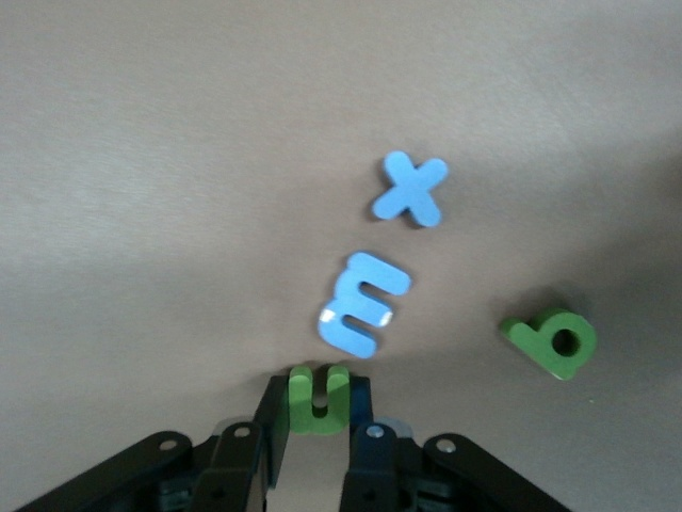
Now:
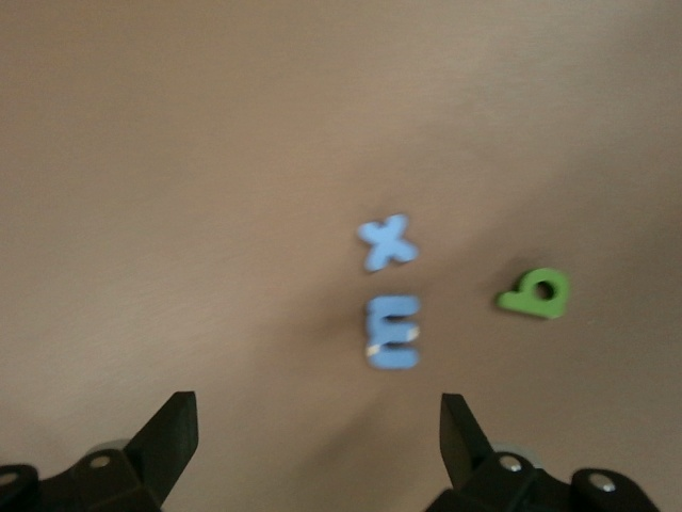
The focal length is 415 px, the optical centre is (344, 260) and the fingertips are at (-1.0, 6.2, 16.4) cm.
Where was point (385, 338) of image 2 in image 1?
[348, 309]
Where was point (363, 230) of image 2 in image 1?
[392, 162]
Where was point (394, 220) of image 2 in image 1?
[432, 168]
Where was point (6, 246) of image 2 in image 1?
out of view
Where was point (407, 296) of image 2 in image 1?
[400, 269]
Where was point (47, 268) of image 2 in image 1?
out of view
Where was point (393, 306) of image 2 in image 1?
[377, 274]
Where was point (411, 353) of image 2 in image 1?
[369, 341]
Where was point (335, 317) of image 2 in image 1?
[304, 253]
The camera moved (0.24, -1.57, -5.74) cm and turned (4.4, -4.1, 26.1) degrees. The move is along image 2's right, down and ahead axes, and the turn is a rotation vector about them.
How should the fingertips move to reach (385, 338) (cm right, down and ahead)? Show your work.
Same point in image 1: (348, 309)
Lens distortion: small
With the camera's turn undone = (348, 309) rotated by (-4.4, 4.1, -26.1) degrees = (406, 327)
Shift in x = 406 − 385 = 21 px
Pixels from centre = 406 − 344 = 62 px
Depth = (focal length × move right − pixels from centre × move ahead) / shift = (415 × 0.24 − 62 × (-5.74)) / 21 = (99.6 − (-355.88)) / 21 = 455.48 / 21 = 21.7 cm
Right of the camera = (x − centre x) × depth / focal length = (385 − 344) × 21.7 / 415 = 2.1 cm
Down from the camera = (y − centre y) × depth / focal length = (338 − 260) × 21.7 / 415 = 4.1 cm
Offset = (right, down, depth) − fingertips = (2.1, 4.1, 21.7) − (-1.0, 6.2, 16.4) = (3.1, -2.1, 5.3) cm
Between the fingers? no
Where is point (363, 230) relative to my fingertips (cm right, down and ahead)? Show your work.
Same point in image 1: (392, 162)
Lens distortion: small
With the camera's turn undone = (392, 162) rotated by (-4.4, 4.1, -26.1) degrees = (380, 176)
Shift in y = 176 − 230 = -54 px
Pixels from centre = 176 − 260 = -84 px
Depth = (focal length × move down − pixels from centre × move ahead) / shift = (415 × (-1.57) − (-84) × (-5.74)) / (-54) = (-651.55 − 482.16) / (-54) = -1133.71 / (-54) = 21.0 cm
Right of the camera = (x − centre x) × depth / focal length = (363 − 344) × 21.0 / 415 = 1.0 cm
Down from the camera = (y − centre y) × depth / focal length = (230 − 260) × 21.0 / 415 = -1.5 cm
Offset = (right, down, depth) − fingertips = (1.0, -1.5, 21.0) − (-1.0, 6.2, 16.4) = (2.0, -7.7, 4.6) cm
Between the fingers? no
